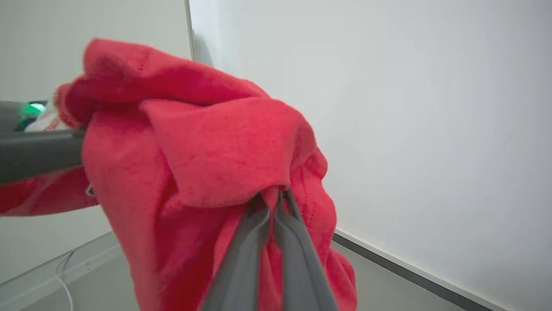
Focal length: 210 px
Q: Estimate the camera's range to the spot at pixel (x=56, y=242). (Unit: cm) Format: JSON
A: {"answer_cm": 54.9}
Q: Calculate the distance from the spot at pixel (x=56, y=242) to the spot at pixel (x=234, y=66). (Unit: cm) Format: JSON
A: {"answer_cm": 85.5}
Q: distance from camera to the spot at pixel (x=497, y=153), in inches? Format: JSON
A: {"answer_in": 16.5}
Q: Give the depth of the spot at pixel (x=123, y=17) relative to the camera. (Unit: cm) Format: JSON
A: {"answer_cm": 55.3}
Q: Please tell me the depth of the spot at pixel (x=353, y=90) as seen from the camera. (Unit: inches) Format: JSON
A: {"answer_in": 23.2}
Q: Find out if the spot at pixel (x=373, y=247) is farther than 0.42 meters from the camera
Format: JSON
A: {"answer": true}
